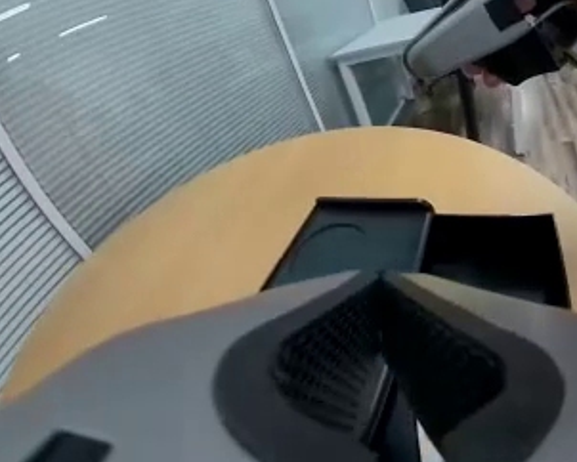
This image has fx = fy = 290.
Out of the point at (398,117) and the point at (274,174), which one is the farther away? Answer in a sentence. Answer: The point at (398,117) is the more distant one.
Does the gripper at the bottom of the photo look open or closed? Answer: The gripper looks closed, with its finger tips meeting.
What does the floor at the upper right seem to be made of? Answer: Wood or wood-look planks
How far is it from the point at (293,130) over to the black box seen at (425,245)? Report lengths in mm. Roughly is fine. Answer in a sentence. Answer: My estimate is 1143 millimetres.
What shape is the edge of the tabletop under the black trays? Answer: The tabletop has a rounded, curved edge.
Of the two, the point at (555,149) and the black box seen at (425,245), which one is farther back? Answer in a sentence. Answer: The point at (555,149), it's more distant.
